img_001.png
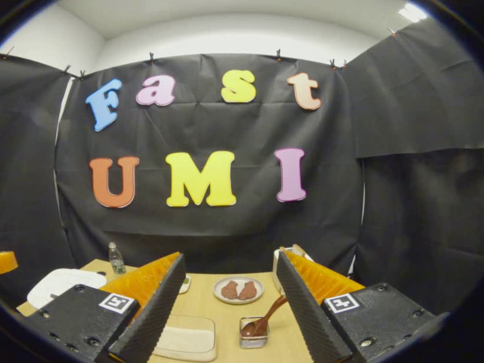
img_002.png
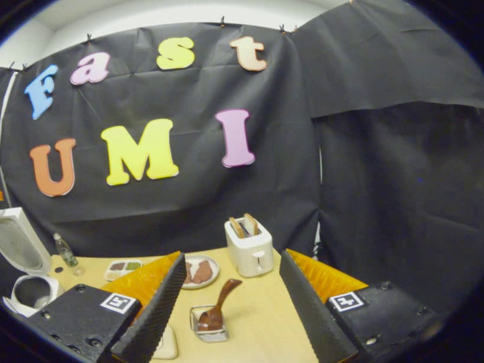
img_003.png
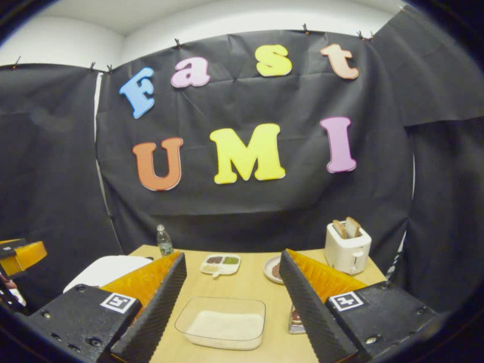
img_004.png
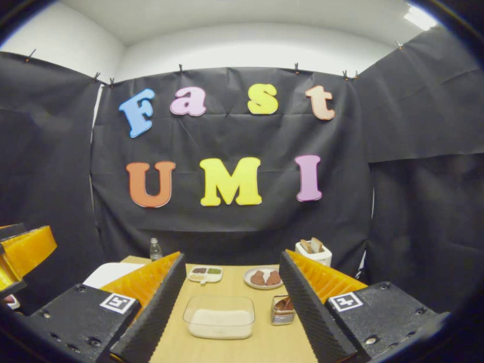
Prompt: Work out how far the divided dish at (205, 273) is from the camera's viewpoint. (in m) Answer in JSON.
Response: {"answer_m": 0.799}

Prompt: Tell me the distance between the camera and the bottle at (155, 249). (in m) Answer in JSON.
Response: {"answer_m": 0.757}

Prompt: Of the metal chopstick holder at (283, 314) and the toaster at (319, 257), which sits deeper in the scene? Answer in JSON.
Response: {"answer": "toaster"}

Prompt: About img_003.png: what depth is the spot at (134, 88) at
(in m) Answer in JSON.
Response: {"answer_m": 0.901}

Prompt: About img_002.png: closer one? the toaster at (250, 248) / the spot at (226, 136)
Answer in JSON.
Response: {"answer": "toaster at (250, 248)"}

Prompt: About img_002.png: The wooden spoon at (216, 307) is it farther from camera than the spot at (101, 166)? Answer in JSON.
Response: {"answer": false}

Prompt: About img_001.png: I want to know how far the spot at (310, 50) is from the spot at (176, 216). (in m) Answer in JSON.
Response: {"answer_m": 1.725}

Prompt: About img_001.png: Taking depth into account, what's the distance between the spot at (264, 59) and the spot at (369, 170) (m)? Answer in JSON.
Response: {"answer_m": 1.044}

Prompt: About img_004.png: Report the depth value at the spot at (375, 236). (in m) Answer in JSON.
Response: {"answer_m": 0.963}

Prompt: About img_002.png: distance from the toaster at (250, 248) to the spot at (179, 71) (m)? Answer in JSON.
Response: {"answer_m": 0.949}

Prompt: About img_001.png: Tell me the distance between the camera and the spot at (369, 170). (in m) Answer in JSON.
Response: {"answer_m": 0.934}

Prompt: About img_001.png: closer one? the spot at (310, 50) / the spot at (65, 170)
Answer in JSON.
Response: {"answer": "spot at (65, 170)"}

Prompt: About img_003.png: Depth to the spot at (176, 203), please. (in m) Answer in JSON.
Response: {"answer_m": 0.960}

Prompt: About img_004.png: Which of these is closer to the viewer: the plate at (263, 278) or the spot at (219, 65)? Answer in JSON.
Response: {"answer": "plate at (263, 278)"}

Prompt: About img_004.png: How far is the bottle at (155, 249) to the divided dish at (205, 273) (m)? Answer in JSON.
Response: {"answer_m": 0.267}

